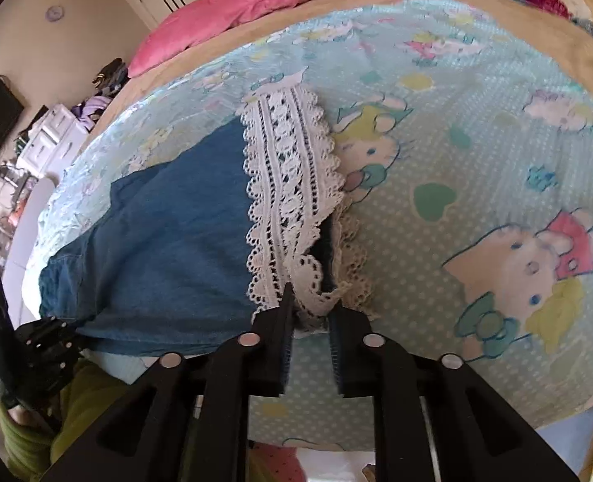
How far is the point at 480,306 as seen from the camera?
0.10m

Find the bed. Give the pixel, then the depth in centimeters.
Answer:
[496, 140], 12.9 centimeters

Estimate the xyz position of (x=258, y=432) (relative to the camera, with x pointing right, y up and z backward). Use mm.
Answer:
(-25, -118, -123)

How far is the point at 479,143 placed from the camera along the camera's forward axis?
0.13 metres

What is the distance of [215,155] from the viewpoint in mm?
206

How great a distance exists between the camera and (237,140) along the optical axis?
0.20 metres

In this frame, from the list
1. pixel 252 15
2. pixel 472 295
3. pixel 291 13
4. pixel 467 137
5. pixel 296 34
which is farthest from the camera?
pixel 252 15

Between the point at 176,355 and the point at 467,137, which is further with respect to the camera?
the point at 467,137

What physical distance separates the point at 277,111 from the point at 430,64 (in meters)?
0.17

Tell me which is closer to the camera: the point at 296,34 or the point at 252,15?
the point at 296,34

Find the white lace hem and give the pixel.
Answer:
(290, 173)

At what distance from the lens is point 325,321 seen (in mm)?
112

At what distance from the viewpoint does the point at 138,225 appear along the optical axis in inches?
8.61

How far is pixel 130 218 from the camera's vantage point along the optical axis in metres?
0.23

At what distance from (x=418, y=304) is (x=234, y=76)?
408 mm

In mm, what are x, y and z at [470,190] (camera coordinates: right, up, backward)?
(102, 29, -123)

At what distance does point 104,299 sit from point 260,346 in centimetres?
23.7

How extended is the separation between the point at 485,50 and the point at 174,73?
0.77 meters

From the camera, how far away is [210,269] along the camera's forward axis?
0.17 metres
